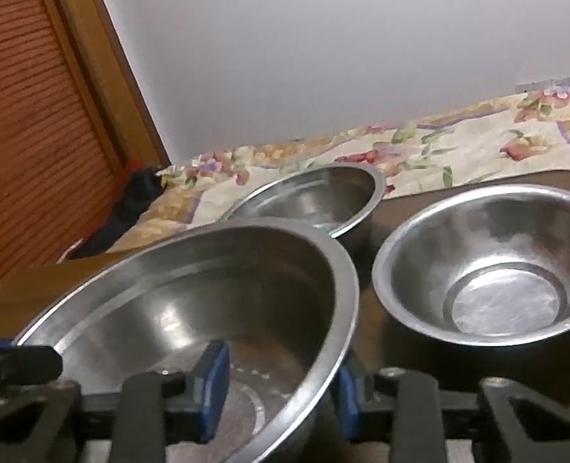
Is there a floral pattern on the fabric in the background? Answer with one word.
Yes
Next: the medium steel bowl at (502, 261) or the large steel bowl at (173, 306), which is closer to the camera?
The large steel bowl
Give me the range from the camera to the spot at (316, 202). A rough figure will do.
39 centimeters
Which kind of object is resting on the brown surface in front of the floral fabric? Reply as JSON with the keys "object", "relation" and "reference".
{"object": "metal bowls", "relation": "on", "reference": "brown surface"}
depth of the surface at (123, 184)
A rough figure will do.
146 centimeters
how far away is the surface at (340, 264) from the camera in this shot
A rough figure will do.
16 centimeters
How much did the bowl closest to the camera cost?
The photo can't tell us how much that bowl cost.
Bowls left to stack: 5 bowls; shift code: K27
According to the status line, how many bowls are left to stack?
There are 5 bowls left to stack.
